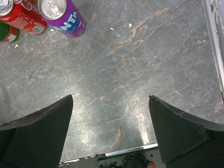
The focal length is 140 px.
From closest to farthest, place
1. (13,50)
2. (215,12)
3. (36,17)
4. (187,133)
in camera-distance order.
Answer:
(187,133) < (36,17) < (215,12) < (13,50)

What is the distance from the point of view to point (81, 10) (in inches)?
14.00

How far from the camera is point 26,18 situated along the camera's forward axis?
0.286 m

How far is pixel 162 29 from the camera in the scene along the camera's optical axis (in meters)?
0.345

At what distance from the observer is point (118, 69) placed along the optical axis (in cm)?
36.0

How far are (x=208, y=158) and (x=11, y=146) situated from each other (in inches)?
3.49

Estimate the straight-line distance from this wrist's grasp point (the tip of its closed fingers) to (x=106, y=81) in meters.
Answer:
0.217

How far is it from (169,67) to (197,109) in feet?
0.435

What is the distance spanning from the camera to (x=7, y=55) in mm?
379

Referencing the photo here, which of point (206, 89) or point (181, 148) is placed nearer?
point (181, 148)

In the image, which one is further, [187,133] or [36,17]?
[36,17]

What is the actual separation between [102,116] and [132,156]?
133 millimetres

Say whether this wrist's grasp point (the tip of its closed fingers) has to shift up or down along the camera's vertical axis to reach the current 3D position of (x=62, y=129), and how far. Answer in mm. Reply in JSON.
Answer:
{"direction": "down", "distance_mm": 22}

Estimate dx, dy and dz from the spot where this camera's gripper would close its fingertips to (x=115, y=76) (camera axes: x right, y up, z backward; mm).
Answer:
(12, 38, -213)

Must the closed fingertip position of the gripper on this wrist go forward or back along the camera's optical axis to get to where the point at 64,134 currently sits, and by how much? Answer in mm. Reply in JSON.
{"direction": "back", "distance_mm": 24}

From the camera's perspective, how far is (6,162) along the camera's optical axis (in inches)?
2.51

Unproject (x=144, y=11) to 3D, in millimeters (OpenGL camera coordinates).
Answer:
(83, 186, -345)

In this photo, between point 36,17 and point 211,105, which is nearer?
point 36,17

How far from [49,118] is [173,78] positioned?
329 mm

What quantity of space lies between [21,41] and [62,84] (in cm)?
16.5

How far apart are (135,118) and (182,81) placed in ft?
0.512

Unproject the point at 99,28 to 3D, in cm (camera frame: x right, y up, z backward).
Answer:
(-3.1, 14.5, -35.6)

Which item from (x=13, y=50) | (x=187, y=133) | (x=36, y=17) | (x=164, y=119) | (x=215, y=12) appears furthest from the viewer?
(x=13, y=50)

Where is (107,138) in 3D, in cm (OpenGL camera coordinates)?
(-1.2, -15.0, -37.6)

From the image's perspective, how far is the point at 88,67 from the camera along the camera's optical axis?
36.5 cm

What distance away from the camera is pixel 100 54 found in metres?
0.361

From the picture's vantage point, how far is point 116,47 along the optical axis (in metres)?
0.356
